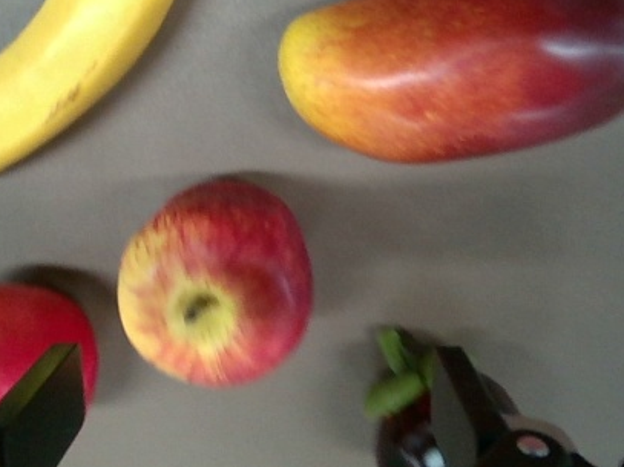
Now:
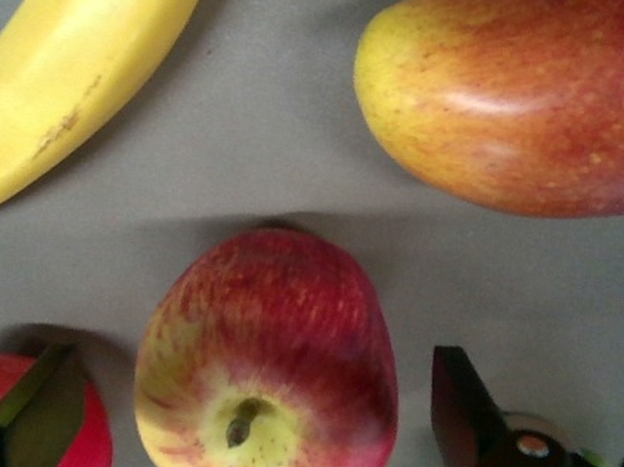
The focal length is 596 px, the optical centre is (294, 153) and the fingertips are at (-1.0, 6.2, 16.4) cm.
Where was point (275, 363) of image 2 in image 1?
[218, 261]
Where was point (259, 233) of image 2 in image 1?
[213, 183]
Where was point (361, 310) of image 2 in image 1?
[281, 229]
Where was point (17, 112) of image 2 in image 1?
[36, 87]
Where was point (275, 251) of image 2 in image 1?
[222, 191]
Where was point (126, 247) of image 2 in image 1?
[112, 200]
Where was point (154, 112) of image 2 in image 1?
[134, 93]
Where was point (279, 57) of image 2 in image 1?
[230, 52]
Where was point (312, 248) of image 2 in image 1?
[250, 191]
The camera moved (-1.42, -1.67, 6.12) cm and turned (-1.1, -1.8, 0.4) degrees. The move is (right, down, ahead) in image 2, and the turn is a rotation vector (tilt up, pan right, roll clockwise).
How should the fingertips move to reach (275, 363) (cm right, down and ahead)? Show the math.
In image 1: (218, 261)
Lens distortion: small
With the camera's turn undone = (218, 261) rotated by (1.1, 1.8, -0.4) degrees = (238, 249)
Parallax in y = 249 - 363 = -114 px
Pixels from centre = 249 - 153 = 96 px
Depth = (focal length × move down - pixels from centre × move ahead) / parallax = (596 × (-1.67) - 96 × 6.12) / (-114) = (-995.32 - 587.52) / (-114) = -1582.84 / (-114) = 13.9 cm
Right of the camera = (x - centre x) × depth / focal length = (275 - 294) × 13.9 / 596 = -0.4 cm
Down from the camera = (y - centre y) × depth / focal length = (363 - 153) × 13.9 / 596 = 4.9 cm
From the fingertips = (right, down, depth) - fingertips = (-0.4, 4.9, 13.9) - (-1.0, 6.2, 16.4) = (0.6, -1.3, -2.5) cm
If I closed now, would that point be between the fingertips? maybe
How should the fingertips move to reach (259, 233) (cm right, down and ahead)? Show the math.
In image 1: (213, 183)
Lens distortion: small
With the camera's turn undone = (213, 183) rotated by (1.1, 1.8, -0.4) degrees = (232, 172)
Parallax in y = 172 - 233 = -61 px
Pixels from centre = 172 - 153 = 19 px
Depth = (focal length × move down - pixels from centre × move ahead) / parallax = (596 × (-1.67) - 19 × 6.12) / (-61) = (-995.32 - 116.28) / (-61) = -1111.6 / (-61) = 18.2 cm
Right of the camera = (x - centre x) × depth / focal length = (259 - 294) × 18.2 / 596 = -1.1 cm
Down from the camera = (y - centre y) × depth / focal length = (233 - 153) × 18.2 / 596 = 2.4 cm
From the fingertips = (right, down, depth) - fingertips = (-1.1, 2.4, 18.2) - (-1.0, 6.2, 16.4) = (-0.1, -3.8, 1.8) cm
If I closed now, would that point be between the fingertips? no
